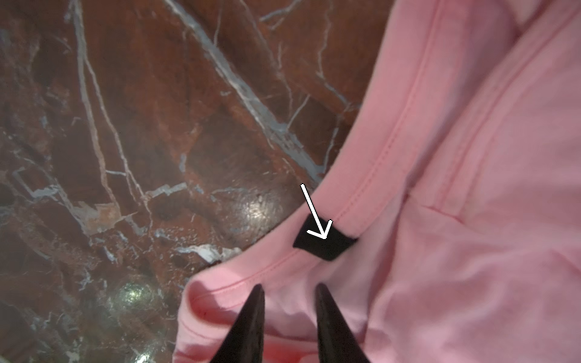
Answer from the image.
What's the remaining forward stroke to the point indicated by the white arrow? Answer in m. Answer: 0.006 meters
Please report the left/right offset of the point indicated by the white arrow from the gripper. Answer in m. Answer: 0.016 meters right
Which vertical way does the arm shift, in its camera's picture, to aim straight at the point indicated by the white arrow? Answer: up
